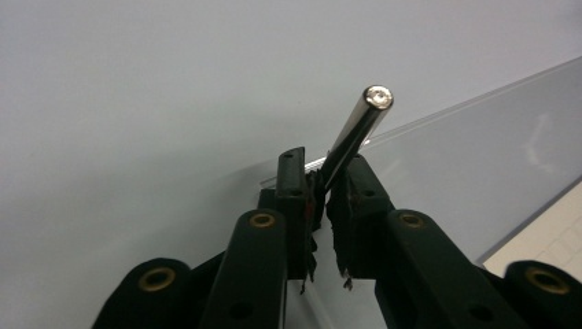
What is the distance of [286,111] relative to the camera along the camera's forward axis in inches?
5.47

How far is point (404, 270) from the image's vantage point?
2.49 inches

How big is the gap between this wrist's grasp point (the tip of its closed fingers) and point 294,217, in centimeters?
3.6

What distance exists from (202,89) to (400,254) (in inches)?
4.39

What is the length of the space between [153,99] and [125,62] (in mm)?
26

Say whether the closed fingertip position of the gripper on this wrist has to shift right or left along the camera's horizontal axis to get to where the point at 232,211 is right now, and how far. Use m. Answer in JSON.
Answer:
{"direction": "left", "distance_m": 0.032}

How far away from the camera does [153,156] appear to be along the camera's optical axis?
0.391ft

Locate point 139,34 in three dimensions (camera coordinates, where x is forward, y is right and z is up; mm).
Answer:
(147, -75, 65)

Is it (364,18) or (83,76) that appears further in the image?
(364,18)

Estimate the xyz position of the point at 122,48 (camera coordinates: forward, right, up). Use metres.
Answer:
(0.142, -0.081, 0.056)

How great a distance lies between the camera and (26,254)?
0.317 feet

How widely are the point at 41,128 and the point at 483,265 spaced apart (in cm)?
18.5

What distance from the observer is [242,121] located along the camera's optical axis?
133 millimetres

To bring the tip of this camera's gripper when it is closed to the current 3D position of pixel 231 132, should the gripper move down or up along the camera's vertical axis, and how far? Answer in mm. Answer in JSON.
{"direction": "up", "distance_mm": 22}

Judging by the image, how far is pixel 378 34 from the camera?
0.574 ft

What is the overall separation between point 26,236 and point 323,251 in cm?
9.9

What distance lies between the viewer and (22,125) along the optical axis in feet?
0.383

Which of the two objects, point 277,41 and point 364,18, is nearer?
point 277,41

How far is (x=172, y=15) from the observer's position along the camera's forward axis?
156 mm

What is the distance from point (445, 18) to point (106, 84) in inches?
7.94

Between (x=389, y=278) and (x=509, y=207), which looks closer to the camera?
(x=389, y=278)

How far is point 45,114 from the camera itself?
12.0 centimetres

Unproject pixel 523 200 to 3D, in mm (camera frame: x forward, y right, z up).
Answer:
(136, 107, -17)

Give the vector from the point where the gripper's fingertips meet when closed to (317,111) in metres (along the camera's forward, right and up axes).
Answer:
(0.028, 0.003, 0.033)

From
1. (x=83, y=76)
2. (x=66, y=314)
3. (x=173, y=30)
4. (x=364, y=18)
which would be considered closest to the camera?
(x=66, y=314)

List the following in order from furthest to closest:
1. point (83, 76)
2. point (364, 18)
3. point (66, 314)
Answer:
point (364, 18) > point (83, 76) > point (66, 314)

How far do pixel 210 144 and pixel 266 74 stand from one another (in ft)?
0.157
